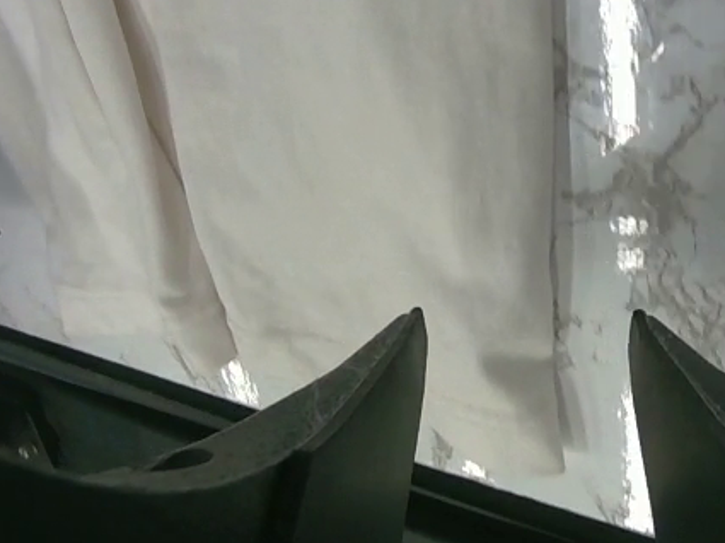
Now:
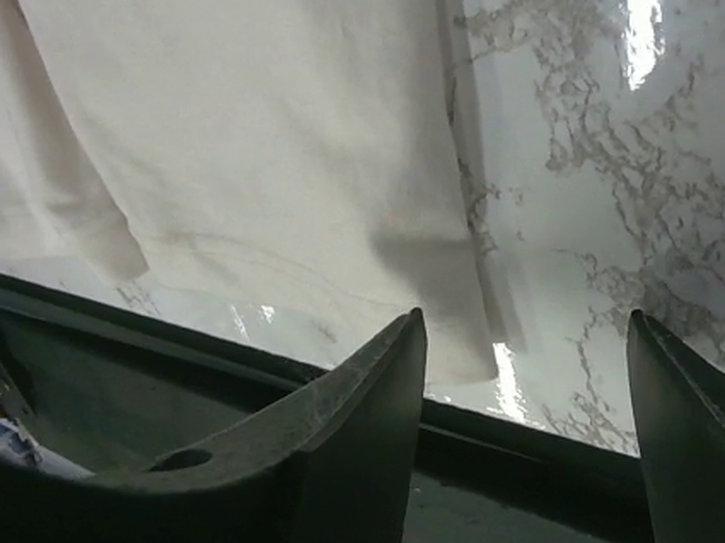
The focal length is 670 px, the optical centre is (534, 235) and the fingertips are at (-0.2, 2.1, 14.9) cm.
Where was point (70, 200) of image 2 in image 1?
[180, 295]
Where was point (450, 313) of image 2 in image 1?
[530, 416]
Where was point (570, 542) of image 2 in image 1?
out of view
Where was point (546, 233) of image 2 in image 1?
[618, 357]
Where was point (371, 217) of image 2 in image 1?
[480, 340]
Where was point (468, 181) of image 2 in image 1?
[556, 312]
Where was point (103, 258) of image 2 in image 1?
[199, 346]
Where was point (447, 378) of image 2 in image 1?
[523, 470]
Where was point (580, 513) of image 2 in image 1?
out of view
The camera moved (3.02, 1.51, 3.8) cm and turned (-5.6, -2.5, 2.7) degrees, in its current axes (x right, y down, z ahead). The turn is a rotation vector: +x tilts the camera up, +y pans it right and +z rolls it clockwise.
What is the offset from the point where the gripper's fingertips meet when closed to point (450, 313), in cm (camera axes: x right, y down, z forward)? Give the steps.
In image 1: (530, 416)
Lens distortion: small
With the camera's turn undone = (530, 416) rotated by (5.6, 2.5, -2.7) degrees = (566, 347)
Parallax in x = 566 - 450 = 116 px
Pixels from centre = 566 - 534 = 32 px
Depth = (focal length * move right - pixels from centre * move ahead) / parallax = (670 * 3.02 - 32 * 3.8) / 116 = (2023.4 - 121.6) / 116 = 1901.8 / 116 = 16.4 cm
Right of the camera = (x - centre x) * depth / focal length = (450 - 534) * 16.4 / 670 = -2.1 cm
Down from the camera = (y - centre y) * depth / focal length = (313 - 235) * 16.4 / 670 = 1.9 cm
Offset = (right, down, depth) - fingertips = (-2.1, 1.9, 16.4) - (-0.2, 2.1, 14.9) = (-1.9, -0.2, 1.5) cm
If I closed now, would that point be between the fingertips? maybe
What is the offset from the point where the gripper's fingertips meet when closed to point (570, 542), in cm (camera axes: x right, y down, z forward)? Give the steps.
In image 1: out of view, so can't triangulate
Depth by eye ≈ 20.4 cm
Right of the camera = (x - centre x) * depth / focal length = (570 - 534) * 20.4 / 670 = 1.1 cm
Down from the camera = (y - centre y) * depth / focal length = (542 - 235) * 20.4 / 670 = 9.3 cm
Offset = (right, down, depth) - fingertips = (1.1, 9.3, 20.4) - (-0.2, 2.1, 14.9) = (1.3, 7.2, 5.5) cm
If I closed now, would that point be between the fingertips? no
